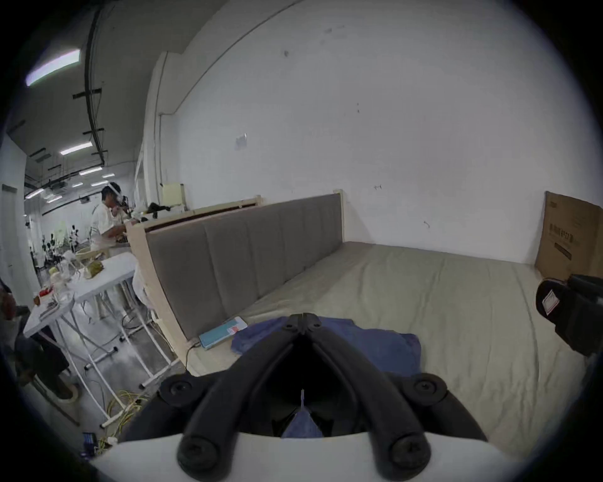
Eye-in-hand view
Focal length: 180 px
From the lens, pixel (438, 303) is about 49.4 centimetres away.
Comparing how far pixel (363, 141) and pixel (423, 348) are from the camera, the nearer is pixel (423, 348).
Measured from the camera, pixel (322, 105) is 108.0 centimetres away.
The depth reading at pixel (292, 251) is 80.9 centimetres.
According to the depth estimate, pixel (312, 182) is 134.4 centimetres from the camera.
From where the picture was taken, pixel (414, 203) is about 95.7 centimetres away.
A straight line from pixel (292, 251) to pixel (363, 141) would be 87.1 centimetres long.
